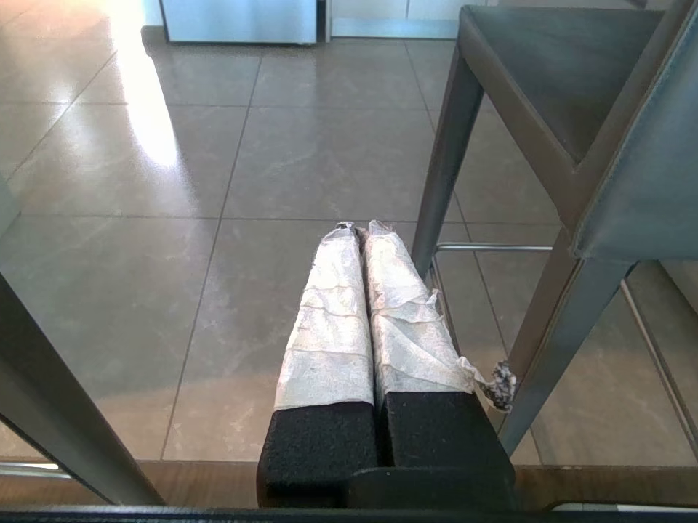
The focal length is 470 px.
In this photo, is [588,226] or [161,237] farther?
[161,237]

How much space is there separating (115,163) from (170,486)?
92.3cm

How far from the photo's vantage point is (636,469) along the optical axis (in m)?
0.751

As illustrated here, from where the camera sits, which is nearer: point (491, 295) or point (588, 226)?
point (588, 226)

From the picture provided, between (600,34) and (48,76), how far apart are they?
70.84 inches

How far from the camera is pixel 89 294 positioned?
3.032ft

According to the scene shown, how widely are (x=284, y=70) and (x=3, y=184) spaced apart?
1053mm

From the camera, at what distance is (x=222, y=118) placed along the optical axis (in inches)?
57.66

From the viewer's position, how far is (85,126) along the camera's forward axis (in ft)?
4.560

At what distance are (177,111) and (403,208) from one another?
0.820 metres

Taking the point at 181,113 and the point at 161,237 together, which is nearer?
the point at 161,237

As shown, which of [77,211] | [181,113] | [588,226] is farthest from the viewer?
[181,113]

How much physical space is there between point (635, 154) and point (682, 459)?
0.726 meters

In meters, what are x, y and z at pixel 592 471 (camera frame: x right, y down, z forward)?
(0.375, 0.324, 0.744)

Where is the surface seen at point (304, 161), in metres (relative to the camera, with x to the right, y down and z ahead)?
(-0.127, -0.278, 1.315)

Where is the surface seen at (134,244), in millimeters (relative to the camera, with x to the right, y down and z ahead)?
(-486, -39, 1037)

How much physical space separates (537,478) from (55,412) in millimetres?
684

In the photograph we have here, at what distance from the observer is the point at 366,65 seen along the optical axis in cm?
180.3

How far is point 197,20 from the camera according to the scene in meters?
1.811

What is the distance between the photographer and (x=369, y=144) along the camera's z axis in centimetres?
140.4

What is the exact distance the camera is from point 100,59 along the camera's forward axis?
173.6 cm

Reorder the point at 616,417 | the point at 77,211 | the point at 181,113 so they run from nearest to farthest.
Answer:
the point at 616,417
the point at 77,211
the point at 181,113

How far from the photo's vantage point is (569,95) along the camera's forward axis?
398mm
